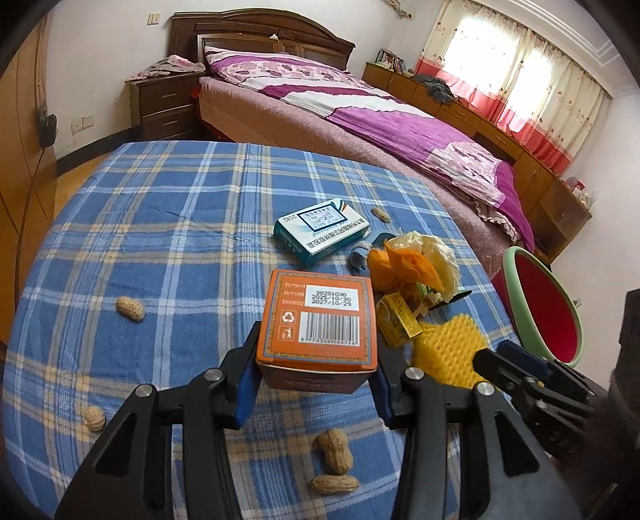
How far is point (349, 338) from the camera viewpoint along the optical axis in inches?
3.48

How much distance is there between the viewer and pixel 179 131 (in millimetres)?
1253

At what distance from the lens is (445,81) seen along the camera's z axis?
2244 millimetres

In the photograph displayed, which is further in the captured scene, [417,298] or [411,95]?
[411,95]

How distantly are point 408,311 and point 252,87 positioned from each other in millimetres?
1366

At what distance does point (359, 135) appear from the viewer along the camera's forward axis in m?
0.81

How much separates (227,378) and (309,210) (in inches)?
7.58

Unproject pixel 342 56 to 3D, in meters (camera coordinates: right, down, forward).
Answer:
(0.283, -2.365, 2.034)

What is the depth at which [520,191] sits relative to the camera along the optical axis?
1970 mm

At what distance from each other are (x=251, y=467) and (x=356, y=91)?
196.8 cm

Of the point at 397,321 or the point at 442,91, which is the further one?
the point at 442,91

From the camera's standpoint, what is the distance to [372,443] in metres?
0.13

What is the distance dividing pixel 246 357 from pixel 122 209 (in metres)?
0.24

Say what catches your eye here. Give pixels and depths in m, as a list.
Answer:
- plaid desk [160, 240]: 0.193 m
- orange box [320, 320]: 0.091 m

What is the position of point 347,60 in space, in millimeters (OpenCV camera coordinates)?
(357, -2422, 2150)

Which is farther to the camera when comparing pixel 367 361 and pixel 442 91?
pixel 442 91

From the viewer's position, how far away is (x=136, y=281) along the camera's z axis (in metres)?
0.16

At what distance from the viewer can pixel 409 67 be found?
243.6cm
